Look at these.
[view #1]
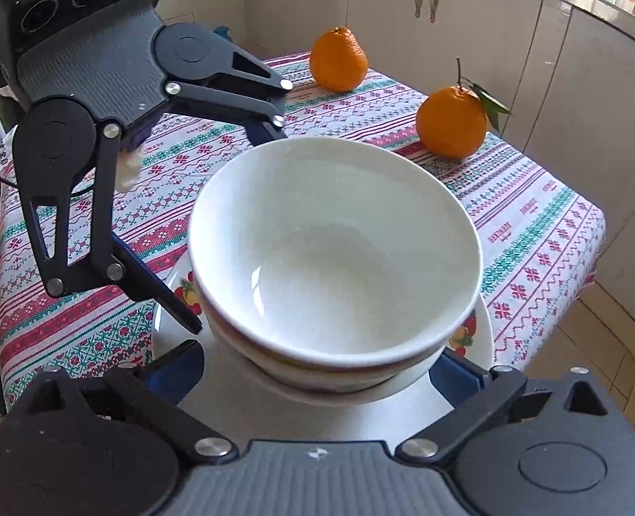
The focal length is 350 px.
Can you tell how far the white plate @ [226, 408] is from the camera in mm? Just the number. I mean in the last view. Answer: 161
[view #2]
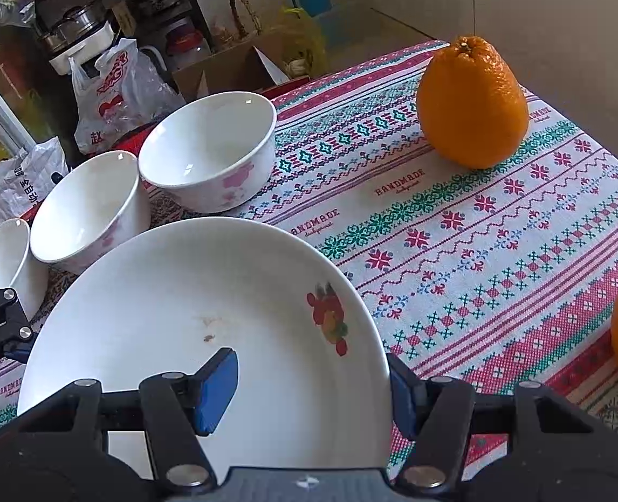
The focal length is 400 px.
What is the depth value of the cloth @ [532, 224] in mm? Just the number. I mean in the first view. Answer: 305
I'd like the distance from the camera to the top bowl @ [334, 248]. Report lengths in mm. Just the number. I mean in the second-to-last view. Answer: 153
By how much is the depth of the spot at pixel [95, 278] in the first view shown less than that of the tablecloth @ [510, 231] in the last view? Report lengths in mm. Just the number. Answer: 111
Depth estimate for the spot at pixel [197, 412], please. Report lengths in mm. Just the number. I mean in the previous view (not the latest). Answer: 159
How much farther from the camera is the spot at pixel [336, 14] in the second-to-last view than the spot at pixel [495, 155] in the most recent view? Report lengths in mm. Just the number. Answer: 934
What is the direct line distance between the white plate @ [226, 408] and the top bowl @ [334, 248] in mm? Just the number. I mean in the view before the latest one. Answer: 96
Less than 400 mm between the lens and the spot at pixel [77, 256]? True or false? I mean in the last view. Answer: True
